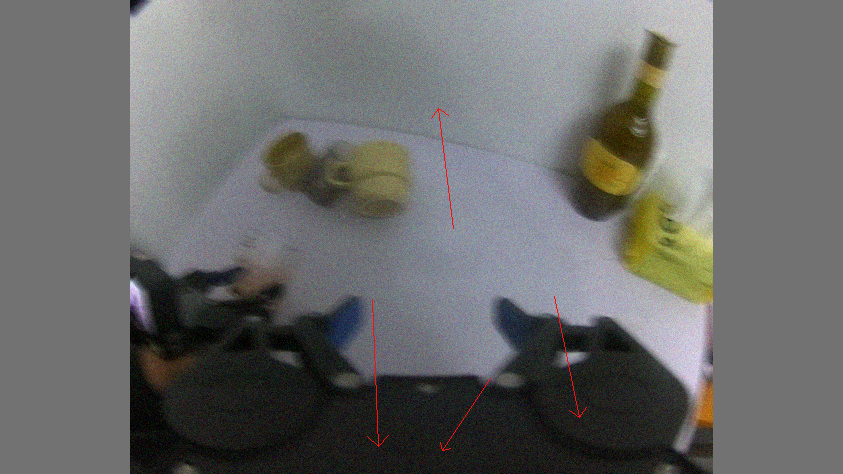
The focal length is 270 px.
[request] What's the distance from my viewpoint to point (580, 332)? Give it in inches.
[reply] 3.2 inches
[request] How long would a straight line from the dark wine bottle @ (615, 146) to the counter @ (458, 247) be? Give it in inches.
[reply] 9.5 inches
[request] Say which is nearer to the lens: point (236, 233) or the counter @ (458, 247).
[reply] the counter @ (458, 247)
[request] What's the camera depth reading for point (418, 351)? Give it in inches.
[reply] 11.4 inches
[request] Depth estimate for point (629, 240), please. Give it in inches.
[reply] 12.8 inches
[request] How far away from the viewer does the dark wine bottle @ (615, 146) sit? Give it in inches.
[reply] 9.5 inches
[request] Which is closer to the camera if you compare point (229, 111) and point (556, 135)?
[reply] point (556, 135)
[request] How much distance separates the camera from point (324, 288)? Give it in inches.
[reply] 13.5 inches
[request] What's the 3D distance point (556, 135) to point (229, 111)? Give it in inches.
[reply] 33.2 inches
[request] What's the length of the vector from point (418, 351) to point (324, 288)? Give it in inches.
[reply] 6.0 inches
